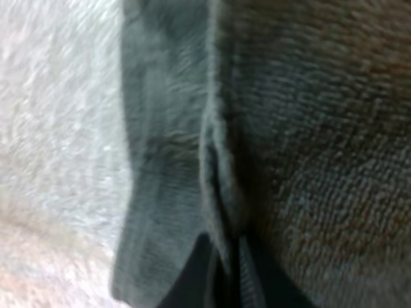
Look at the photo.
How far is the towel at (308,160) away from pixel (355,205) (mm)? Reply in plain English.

The distance of the towel at (308,160) from pixel (355,205) is about 21 millimetres.

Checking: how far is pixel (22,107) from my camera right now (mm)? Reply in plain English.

Measured from the camera, pixel (22,107) is 174 millimetres away.

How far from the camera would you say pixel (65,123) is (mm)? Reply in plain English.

Relative to the camera, pixel (65,123) sits at a depth of 170 millimetres.

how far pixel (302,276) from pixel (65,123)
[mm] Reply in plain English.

distance from pixel (302,276) to pixel (65,123) is roughly 114 millimetres

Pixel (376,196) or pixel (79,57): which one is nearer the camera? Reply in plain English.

Comparing pixel (376,196) with pixel (79,57), the nearer to the camera is pixel (376,196).

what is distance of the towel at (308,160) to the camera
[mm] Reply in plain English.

Seen from the camera, the towel at (308,160) lies at a depth of 122 millimetres.

